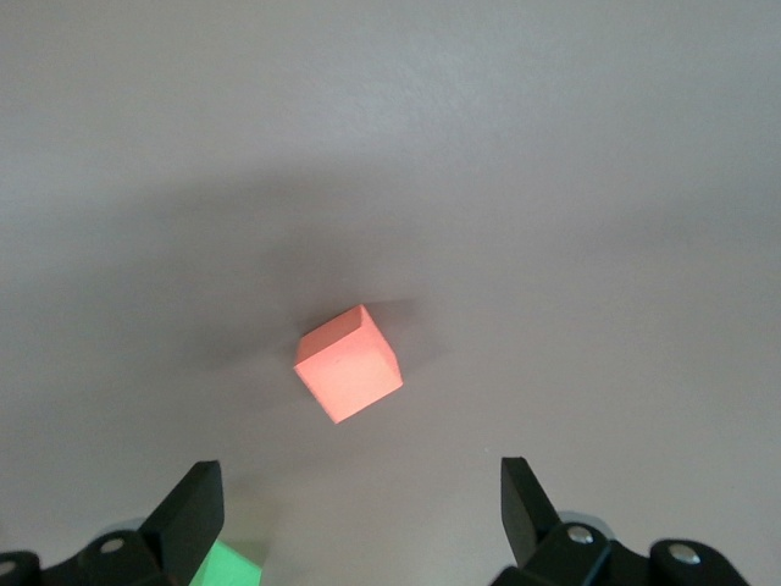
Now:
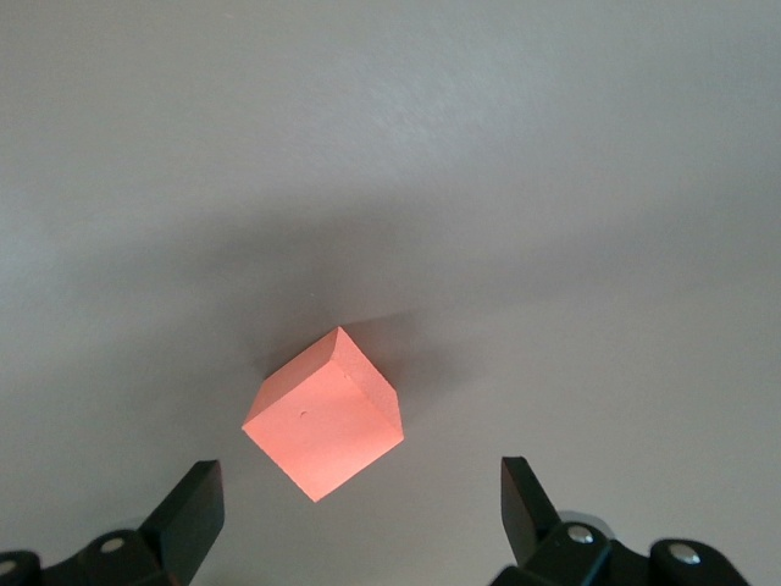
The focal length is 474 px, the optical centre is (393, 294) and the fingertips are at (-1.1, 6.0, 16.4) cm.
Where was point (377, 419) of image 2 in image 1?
[386, 370]
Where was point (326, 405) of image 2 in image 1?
[353, 358]
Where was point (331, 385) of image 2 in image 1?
[357, 344]
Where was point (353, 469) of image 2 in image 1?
[366, 402]
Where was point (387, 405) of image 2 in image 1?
[393, 362]
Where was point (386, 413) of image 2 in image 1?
[392, 367]
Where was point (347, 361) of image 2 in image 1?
[368, 329]
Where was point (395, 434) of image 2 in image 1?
[397, 381]
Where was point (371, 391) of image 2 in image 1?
[384, 351]
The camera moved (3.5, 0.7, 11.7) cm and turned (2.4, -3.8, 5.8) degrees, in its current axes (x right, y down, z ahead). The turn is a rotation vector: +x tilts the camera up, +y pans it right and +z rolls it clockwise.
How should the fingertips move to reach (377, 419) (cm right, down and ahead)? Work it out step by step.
Same point in image 1: (386, 370)
Lens distortion: small
With the camera's turn undone = (386, 370) rotated by (-2.4, 3.8, -5.8) degrees = (426, 389)
Disparity in x = 426 - 377 = 49 px
Pixels from centre = 426 - 393 = 33 px
Depth = (focal length * move right - pixels from centre * move ahead) / disparity = (474 * 3.5 - 33 * 11.7) / 49 = (1659 - 386.1) / 49 = 1272.9 / 49 = 26.0 cm
Right of the camera = (x - centre x) * depth / focal length = (377 - 393) * 26.0 / 474 = -0.9 cm
Down from the camera = (y - centre y) * depth / focal length = (419 - 294) * 26.0 / 474 = 6.9 cm
Offset = (right, down, depth) - fingertips = (-0.9, 6.9, 26.0) - (-1.1, 6.0, 16.4) = (0.2, 0.9, 9.6) cm
Between the fingers? no
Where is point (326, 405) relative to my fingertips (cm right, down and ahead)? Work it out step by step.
Same point in image 1: (353, 358)
Lens distortion: small
With the camera's turn undone = (353, 358) rotated by (-2.4, 3.8, -5.8) degrees = (392, 380)
Disparity in x = 392 - 326 = 66 px
Pixels from centre = 392 - 393 = -1 px
Depth = (focal length * move right - pixels from centre * move ahead) / disparity = (474 * 3.5 - (-1) * 11.7) / 66 = (1659 - (-11.7)) / 66 = 1670.7 / 66 = 25.3 cm
Right of the camera = (x - centre x) * depth / focal length = (326 - 393) * 25.3 / 474 = -3.6 cm
Down from the camera = (y - centre y) * depth / focal length = (405 - 294) * 25.3 / 474 = 5.9 cm
Offset = (right, down, depth) - fingertips = (-3.6, 5.9, 25.3) - (-1.1, 6.0, 16.4) = (-2.5, -0.1, 8.9) cm
Between the fingers? no
